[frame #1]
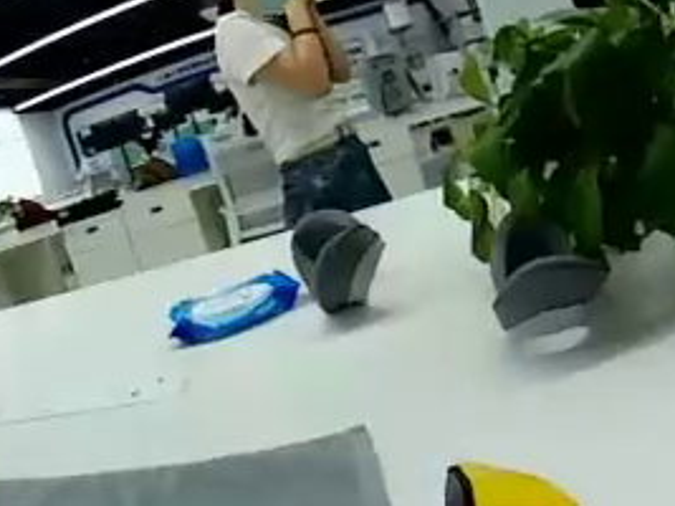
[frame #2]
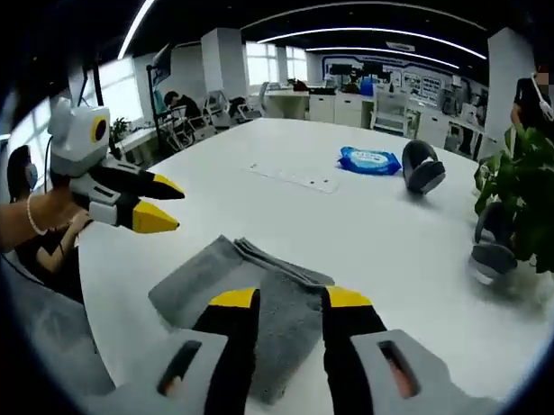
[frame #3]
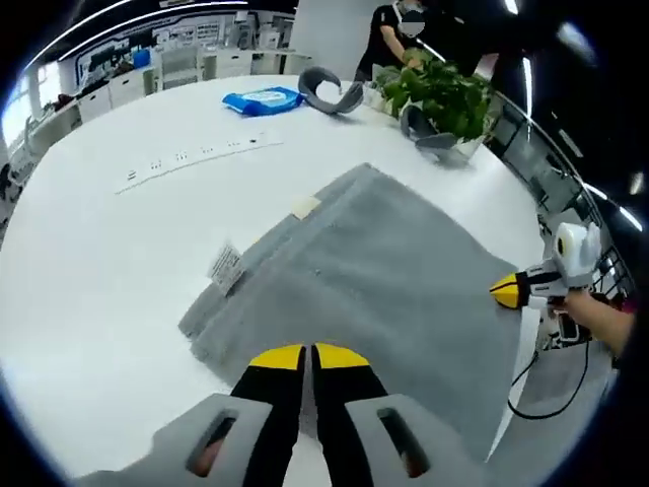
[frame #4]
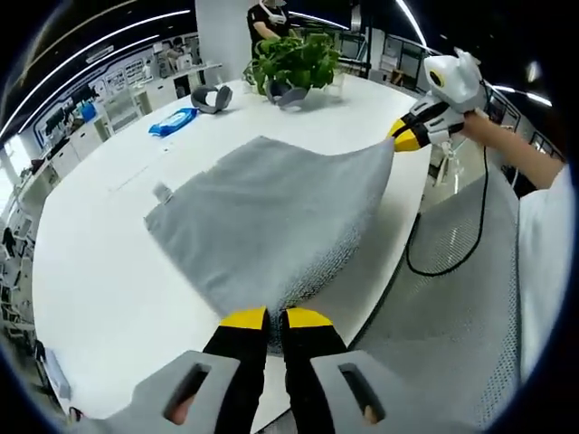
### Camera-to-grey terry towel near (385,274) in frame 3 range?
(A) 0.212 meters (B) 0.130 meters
(A)

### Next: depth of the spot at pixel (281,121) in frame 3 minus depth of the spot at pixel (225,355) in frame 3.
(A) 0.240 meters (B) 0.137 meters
(A)

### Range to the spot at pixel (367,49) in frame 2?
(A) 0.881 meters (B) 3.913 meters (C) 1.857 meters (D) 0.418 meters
(B)

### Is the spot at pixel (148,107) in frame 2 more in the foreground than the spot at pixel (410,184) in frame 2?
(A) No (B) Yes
(A)

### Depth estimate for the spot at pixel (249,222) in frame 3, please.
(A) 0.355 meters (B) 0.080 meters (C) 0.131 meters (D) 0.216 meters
(D)

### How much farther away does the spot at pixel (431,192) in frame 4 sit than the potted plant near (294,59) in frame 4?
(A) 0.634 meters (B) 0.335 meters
(B)

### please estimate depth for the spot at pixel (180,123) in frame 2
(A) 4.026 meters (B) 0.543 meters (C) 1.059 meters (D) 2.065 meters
(D)

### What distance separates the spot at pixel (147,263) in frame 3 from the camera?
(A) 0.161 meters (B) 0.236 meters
(A)

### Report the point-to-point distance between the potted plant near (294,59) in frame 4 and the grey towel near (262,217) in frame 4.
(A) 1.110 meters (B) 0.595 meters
(B)

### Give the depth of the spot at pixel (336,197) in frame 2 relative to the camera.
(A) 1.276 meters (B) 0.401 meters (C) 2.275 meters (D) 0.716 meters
(B)

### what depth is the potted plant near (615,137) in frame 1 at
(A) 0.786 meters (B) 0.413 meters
(B)

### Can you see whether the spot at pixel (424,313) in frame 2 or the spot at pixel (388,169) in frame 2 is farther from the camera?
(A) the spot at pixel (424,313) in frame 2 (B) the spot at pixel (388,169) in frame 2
(B)

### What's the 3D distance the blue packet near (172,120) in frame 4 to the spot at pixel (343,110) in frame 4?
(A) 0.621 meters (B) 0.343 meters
(A)

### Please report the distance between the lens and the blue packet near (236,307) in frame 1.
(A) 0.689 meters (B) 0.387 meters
(A)

